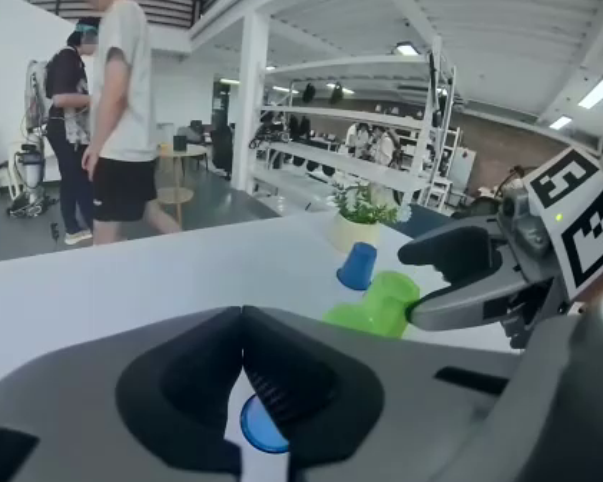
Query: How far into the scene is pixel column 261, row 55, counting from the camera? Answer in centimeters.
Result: The depth is 211.6 centimeters.
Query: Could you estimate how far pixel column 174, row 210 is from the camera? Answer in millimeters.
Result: Roughly 2043 millimeters from the viewpoint.
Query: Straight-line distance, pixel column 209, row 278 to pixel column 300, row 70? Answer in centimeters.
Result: They're about 237.7 centimeters apart.
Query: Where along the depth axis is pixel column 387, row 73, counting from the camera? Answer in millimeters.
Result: It's about 1647 millimeters away.
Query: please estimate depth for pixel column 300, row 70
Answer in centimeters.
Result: Depth: 188.0 centimeters.
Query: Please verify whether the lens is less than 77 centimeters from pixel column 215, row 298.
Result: yes
